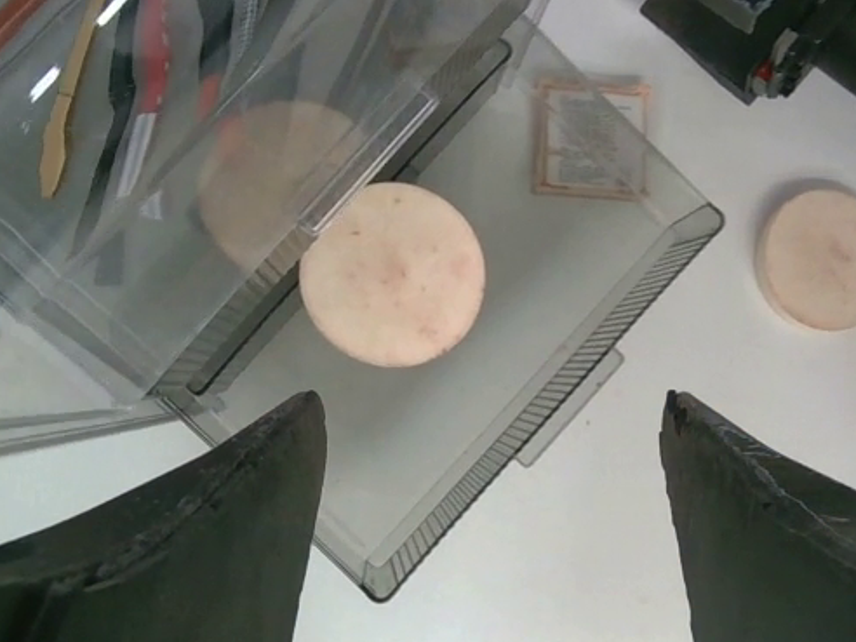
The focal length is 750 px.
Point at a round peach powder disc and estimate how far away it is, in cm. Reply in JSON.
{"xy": [395, 263], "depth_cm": 36.3}
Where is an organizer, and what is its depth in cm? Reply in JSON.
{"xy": [32, 277], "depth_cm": 27.0}
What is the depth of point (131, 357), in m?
0.266
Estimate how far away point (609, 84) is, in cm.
46.1
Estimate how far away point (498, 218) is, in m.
0.443
